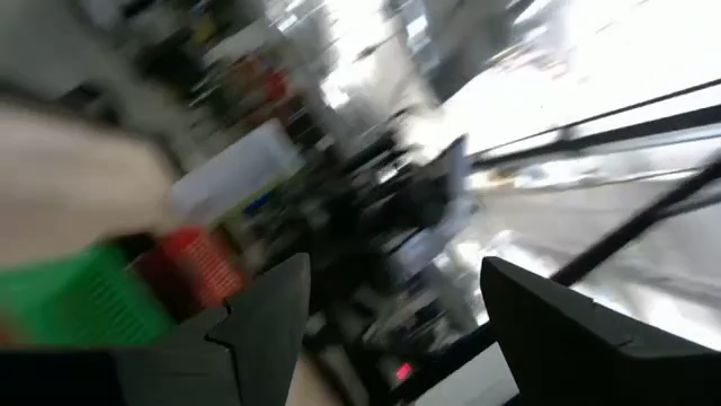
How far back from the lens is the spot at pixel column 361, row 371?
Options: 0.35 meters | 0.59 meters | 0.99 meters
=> 0.99 meters
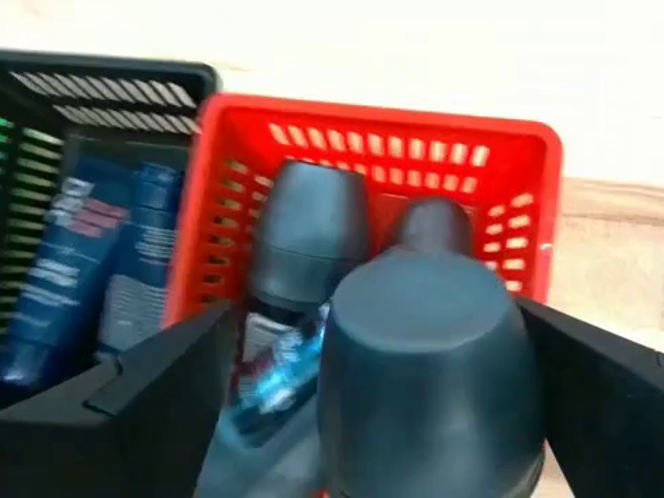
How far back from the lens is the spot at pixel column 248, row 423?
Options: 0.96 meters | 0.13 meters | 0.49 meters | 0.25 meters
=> 0.13 meters
